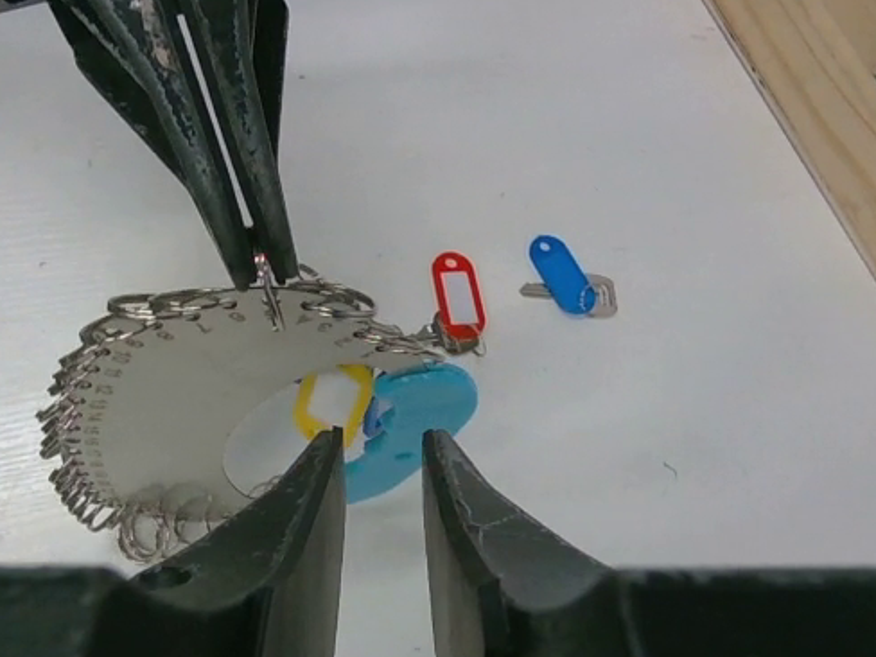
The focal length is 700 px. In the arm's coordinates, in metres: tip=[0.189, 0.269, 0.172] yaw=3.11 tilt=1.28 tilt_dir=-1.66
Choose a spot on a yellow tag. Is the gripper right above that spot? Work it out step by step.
Yellow tag: pixel (332, 399)
Going straight down, the gripper lands at: (312, 545)
Gap right in the image: about -0.007 m, after correcting for the viewing angle (in raw pixels, the point is right of the landing spot)
Gap up in the image: about 0.023 m
Image right, in the arm's axes = (cos(yaw), sin(yaw)) = (cos(3.11), sin(3.11)) = (-1.000, 0.032)
Image up, in the arm's axes = (-sin(yaw), cos(yaw)) = (-0.032, -1.000)
Move = gap right * image right + gap up * image up = -0.007 * (-1.000, 0.032) + 0.023 * (-0.032, -1.000) = (0.006, -0.023) m
Target = tip + move = (0.189, 0.269) + (0.006, -0.023) = (0.195, 0.246) m
Length of the move = sqrt(0.006^2 + (-0.023)^2) = 0.024 m
Lined up (within 0.02 m)? 0.024 >= 0.02, so no
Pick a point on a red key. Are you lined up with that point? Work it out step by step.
Red key: pixel (456, 293)
Going straight down, the gripper lands at: (312, 545)
Gap right in the image: about 0.066 m
Gap up in the image: about 0.124 m
Image right, in the arm's axes = (cos(yaw), sin(yaw)) = (cos(3.11), sin(3.11)) = (-1.000, 0.032)
Image up, in the arm's axes = (-sin(yaw), cos(yaw)) = (-0.032, -1.000)
Move = gap right * image right + gap up * image up = 0.066 * (-1.000, 0.032) + 0.124 * (-0.032, -1.000) = (-0.070, -0.122) m
Target = tip + move = (0.189, 0.269) + (-0.070, -0.122) = (0.119, 0.147) m
Length of the move = sqrt((-0.070)^2 + (-0.122)^2) = 0.141 m
Lined up (within 0.02 m)? 0.141 >= 0.02, so no
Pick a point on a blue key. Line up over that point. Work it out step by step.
Blue key: pixel (555, 273)
Going straight down, the gripper lands at: (312, 545)
Gap right in the image: about 0.120 m
Gap up in the image: about 0.140 m
Image right, in the arm's axes = (cos(yaw), sin(yaw)) = (cos(3.11), sin(3.11)) = (-1.000, 0.032)
Image up, in the arm's axes = (-sin(yaw), cos(yaw)) = (-0.032, -1.000)
Move = gap right * image right + gap up * image up = 0.120 * (-1.000, 0.032) + 0.140 * (-0.032, -1.000) = (-0.124, -0.136) m
Target = tip + move = (0.189, 0.269) + (-0.124, -0.136) = (0.065, 0.133) m
Length of the move = sqrt((-0.124)^2 + (-0.136)^2) = 0.184 m
Lined up before the move (within 0.02 m)? 0.184 >= 0.02, so no
